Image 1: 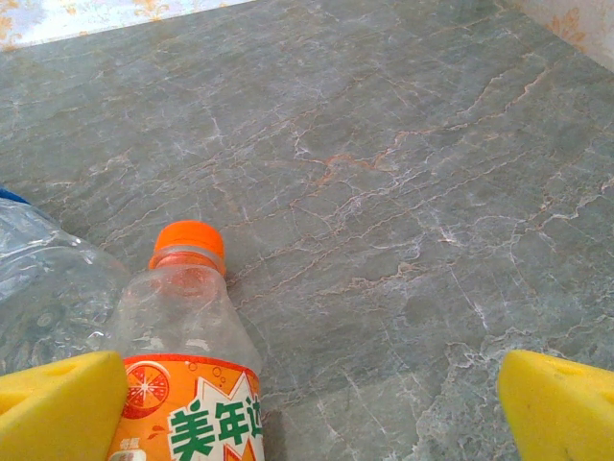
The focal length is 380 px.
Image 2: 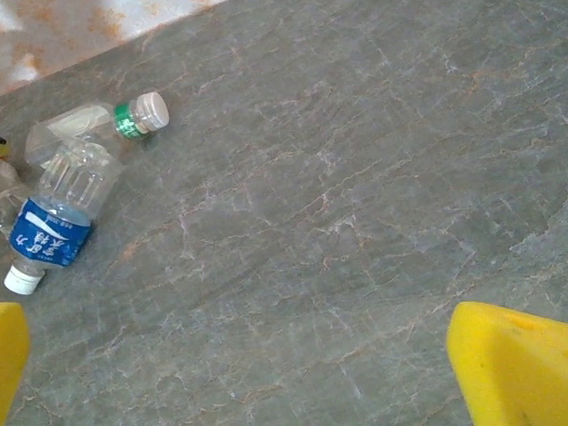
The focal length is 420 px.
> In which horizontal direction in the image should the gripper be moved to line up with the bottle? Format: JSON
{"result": "left"}
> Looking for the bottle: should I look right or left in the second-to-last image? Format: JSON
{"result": "left"}
